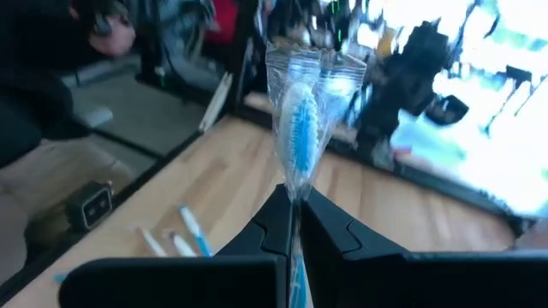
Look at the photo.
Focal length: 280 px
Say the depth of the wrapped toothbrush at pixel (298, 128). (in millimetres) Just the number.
101
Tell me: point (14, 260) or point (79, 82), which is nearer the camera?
point (14, 260)
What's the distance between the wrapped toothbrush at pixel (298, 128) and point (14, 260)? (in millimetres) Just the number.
413
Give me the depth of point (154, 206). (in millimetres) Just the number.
436
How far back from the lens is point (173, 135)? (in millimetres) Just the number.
603
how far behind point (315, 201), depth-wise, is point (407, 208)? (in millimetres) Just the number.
512
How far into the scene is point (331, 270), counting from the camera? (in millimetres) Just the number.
66
